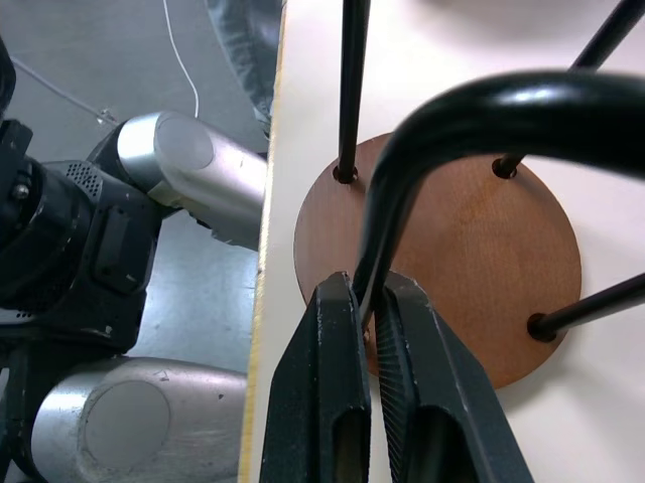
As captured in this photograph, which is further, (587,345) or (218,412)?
(218,412)

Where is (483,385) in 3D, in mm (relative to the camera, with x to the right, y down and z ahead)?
(26, 23, 62)

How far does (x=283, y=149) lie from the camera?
0.194 m

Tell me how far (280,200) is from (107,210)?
185 millimetres

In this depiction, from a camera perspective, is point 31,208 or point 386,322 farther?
point 31,208

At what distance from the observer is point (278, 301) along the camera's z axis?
0.158m

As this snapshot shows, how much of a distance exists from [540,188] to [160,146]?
30.5cm

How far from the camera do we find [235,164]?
397 mm

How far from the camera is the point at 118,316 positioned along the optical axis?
30.1cm

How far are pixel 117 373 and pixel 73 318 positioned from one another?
53mm

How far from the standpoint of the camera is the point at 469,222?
0.137 m

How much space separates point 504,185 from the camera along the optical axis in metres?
0.140

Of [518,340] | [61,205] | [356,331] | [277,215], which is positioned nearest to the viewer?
[356,331]

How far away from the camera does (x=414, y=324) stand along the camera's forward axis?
0.231ft

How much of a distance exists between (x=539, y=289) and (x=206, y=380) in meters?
0.272

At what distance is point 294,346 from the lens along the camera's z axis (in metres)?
0.069

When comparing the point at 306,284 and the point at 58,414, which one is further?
the point at 58,414

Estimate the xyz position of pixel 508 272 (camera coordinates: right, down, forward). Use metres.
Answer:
(0.062, 0.010, 0.129)

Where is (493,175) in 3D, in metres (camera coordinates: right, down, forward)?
(0.063, -0.023, 0.141)

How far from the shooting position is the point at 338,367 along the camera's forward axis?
62 mm

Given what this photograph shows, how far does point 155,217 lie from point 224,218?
0.255ft

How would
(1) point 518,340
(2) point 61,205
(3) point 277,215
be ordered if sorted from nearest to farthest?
(1) point 518,340 → (3) point 277,215 → (2) point 61,205

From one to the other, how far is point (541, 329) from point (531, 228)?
1.34 inches
